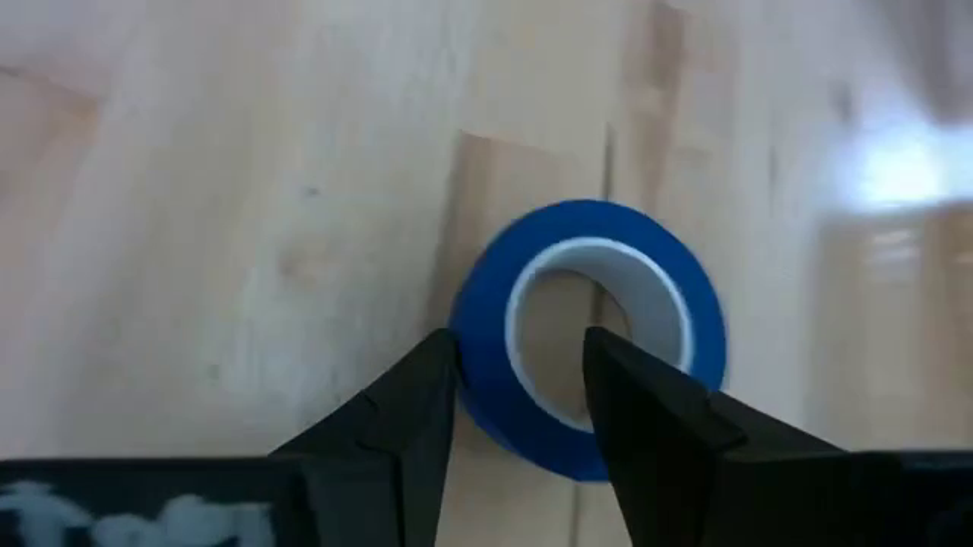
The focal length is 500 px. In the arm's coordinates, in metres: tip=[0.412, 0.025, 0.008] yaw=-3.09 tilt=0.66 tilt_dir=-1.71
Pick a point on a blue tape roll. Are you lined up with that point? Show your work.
Blue tape roll: pixel (485, 327)
Spot straight below the gripper: (531, 356)
Error right in the picture ≈ -0.011 m
Error up in the picture ≈ 0.006 m
Picture right, in the arm's axes = (cos(yaw), sin(yaw)) = (cos(-3.09), sin(-3.09)) = (-0.999, -0.052)
Picture up, in the arm's axes = (-sin(yaw), cos(yaw)) = (0.052, -0.999)
Move = error right × picture right + error up × picture up = -0.011 × (-0.999, -0.052) + 0.006 × (0.052, -0.999) = (0.011, -0.005) m
Target = tip + move = (0.412, 0.025) + (0.011, -0.005) = (0.423, 0.020) m
Length of the move = √(0.011² + (-0.005)²) = 0.012 m
Lined up (within 0.02 m)? 0.012 < 0.02, so yes
